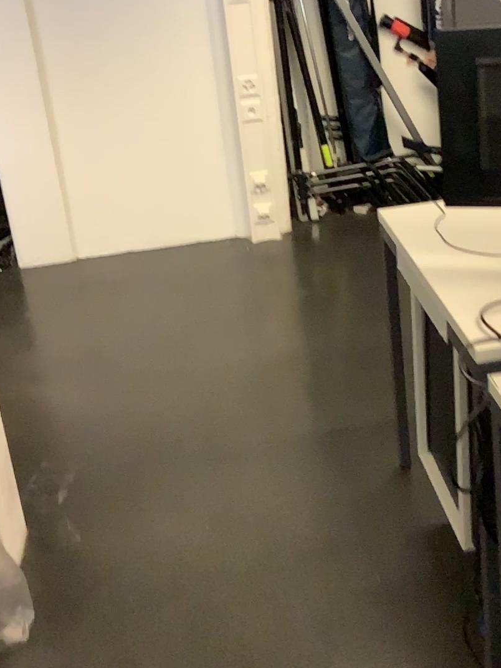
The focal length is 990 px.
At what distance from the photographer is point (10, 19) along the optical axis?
13.1ft

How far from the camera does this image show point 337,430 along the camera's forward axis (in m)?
2.91

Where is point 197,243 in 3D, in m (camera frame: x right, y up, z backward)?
(-0.24, 0.41, -4.46)

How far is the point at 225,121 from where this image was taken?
4262mm

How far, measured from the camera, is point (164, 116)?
4.23 metres

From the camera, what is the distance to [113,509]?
2.68m

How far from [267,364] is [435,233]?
4.01 feet

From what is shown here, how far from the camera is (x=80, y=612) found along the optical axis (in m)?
2.35

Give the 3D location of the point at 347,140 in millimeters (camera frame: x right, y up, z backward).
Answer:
(454, 911, -4609)

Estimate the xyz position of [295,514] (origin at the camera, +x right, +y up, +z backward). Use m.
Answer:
(0.12, -0.45, -2.57)

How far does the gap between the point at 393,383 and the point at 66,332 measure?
1535 mm

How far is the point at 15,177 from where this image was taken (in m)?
4.30

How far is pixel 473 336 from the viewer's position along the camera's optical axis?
5.70 ft

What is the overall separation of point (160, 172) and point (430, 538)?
7.92 feet

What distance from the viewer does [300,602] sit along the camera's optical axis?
2.28 m
